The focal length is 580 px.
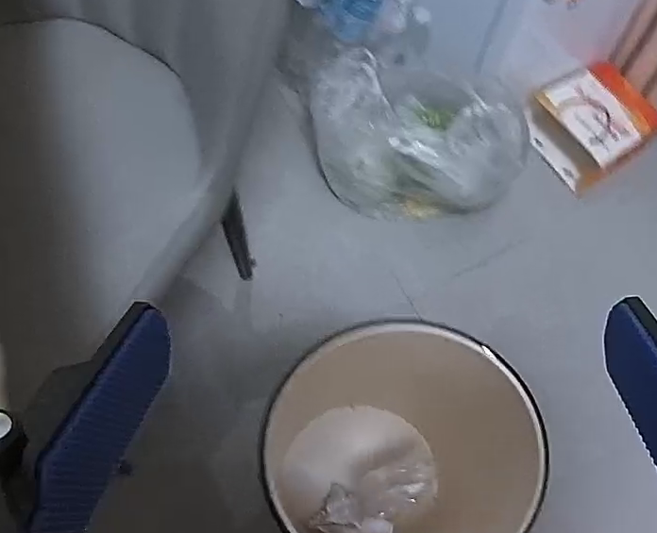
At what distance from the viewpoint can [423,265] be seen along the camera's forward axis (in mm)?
1013

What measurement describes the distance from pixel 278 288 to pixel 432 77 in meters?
0.431

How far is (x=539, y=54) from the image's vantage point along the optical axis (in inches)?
38.29

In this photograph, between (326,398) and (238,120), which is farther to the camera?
(326,398)

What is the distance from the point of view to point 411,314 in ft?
3.182

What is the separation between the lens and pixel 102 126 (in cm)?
54.3

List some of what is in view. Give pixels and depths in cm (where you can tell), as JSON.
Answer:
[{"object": "orange box", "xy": [598, 129], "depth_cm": 106.4}, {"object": "beige waste bin", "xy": [489, 412], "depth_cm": 55.3}, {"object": "crushed clear plastic bottle", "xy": [376, 492]}]

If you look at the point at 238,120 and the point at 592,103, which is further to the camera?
the point at 592,103

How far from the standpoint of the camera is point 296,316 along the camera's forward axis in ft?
3.115

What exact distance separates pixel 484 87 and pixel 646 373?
83.9 centimetres

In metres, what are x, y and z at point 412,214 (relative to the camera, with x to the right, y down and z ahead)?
(0.151, -0.094, 1.044)

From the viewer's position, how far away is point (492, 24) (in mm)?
906

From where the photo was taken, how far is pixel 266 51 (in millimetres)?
427

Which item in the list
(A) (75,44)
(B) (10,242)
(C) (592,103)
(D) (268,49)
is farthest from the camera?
(C) (592,103)

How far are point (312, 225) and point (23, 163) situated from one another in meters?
0.584

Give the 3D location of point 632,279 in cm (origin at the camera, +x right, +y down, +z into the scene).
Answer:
(59.6, 4.7, 103.9)

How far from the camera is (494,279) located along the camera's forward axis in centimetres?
101.6

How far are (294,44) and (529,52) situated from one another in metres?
0.448
